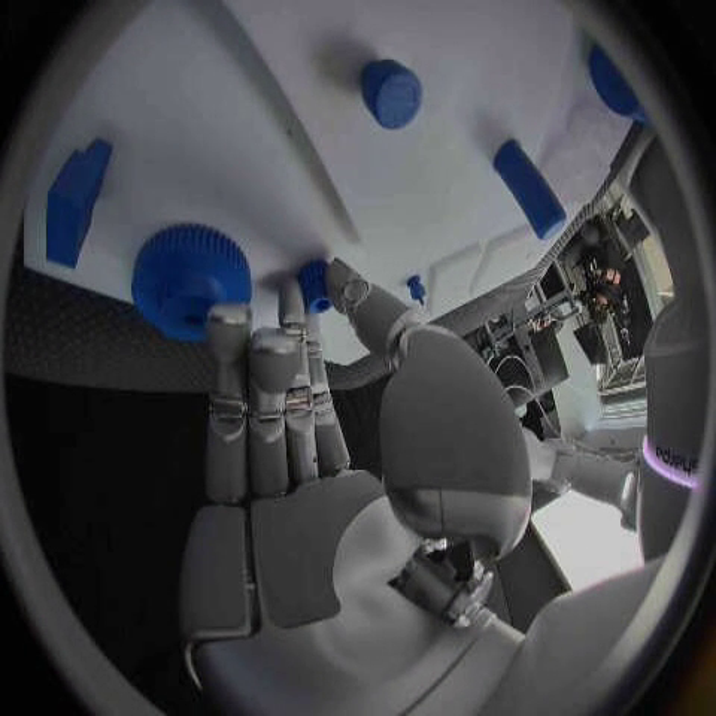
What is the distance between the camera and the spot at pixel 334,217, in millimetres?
About 90mm

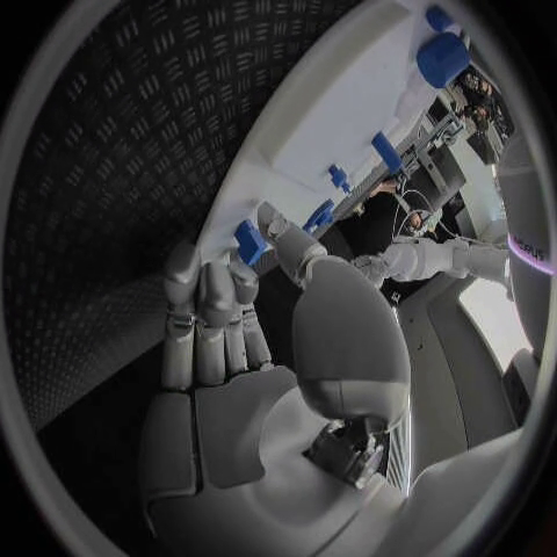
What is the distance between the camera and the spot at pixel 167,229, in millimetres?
About 79mm

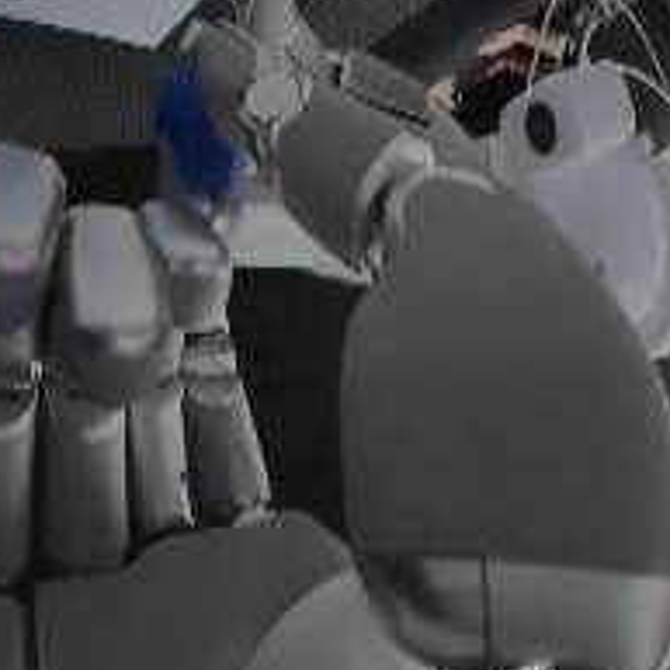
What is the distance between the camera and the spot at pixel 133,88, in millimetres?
About 355mm

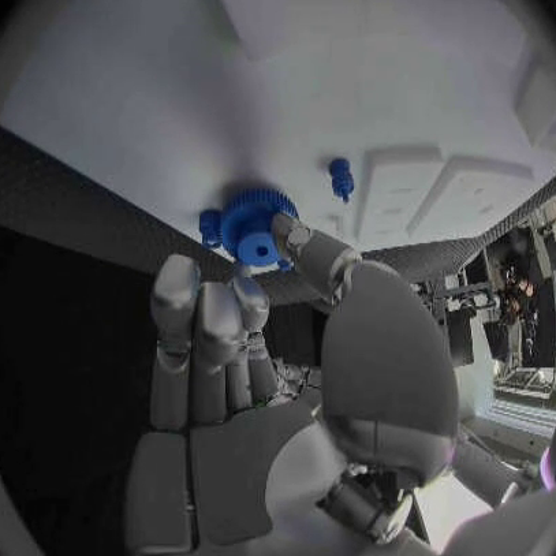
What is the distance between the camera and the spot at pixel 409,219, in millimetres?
About 158mm

